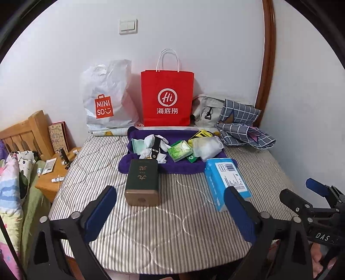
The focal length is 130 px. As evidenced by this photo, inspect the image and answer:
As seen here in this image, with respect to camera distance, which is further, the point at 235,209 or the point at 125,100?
the point at 125,100

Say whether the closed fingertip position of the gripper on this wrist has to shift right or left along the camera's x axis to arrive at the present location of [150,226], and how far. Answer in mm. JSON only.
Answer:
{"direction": "left", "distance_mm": 48}

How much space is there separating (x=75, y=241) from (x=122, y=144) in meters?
0.513

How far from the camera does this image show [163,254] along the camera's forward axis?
0.728 ft

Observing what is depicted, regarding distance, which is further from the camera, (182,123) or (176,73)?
(182,123)

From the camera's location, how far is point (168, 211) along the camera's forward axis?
31.5 cm

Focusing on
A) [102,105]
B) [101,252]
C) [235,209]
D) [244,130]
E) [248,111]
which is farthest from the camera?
[248,111]

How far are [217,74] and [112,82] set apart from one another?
536 mm

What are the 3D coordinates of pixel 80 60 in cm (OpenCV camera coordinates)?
(-47.7, -47.5, 45.9)

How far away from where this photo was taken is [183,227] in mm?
280

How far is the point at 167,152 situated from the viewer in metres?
0.488

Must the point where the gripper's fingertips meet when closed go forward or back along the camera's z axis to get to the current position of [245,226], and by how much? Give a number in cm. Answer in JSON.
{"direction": "back", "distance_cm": 6.4}

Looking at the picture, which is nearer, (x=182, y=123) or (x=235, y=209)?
(x=235, y=209)

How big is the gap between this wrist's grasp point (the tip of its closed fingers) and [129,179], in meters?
0.210

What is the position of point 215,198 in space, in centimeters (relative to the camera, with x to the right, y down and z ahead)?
(12.4, 13.3, 32.8)

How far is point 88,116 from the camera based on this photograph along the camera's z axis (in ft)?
1.687

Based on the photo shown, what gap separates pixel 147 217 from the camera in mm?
297

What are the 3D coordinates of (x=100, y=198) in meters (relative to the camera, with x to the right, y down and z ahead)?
(-0.051, 0.036, 0.083)

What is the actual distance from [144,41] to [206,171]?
2.095ft

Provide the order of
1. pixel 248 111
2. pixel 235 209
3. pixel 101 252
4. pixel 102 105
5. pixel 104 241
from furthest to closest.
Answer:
pixel 248 111 → pixel 102 105 → pixel 104 241 → pixel 101 252 → pixel 235 209

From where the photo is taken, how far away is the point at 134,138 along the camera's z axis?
20.48 inches

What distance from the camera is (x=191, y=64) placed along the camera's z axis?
566 mm

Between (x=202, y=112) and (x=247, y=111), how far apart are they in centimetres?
24.3

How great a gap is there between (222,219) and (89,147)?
0.562 m

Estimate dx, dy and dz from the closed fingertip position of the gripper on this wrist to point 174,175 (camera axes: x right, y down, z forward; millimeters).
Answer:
(14, 47, 284)

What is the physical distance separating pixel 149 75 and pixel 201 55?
0.301 m

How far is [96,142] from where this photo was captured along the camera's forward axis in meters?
0.530
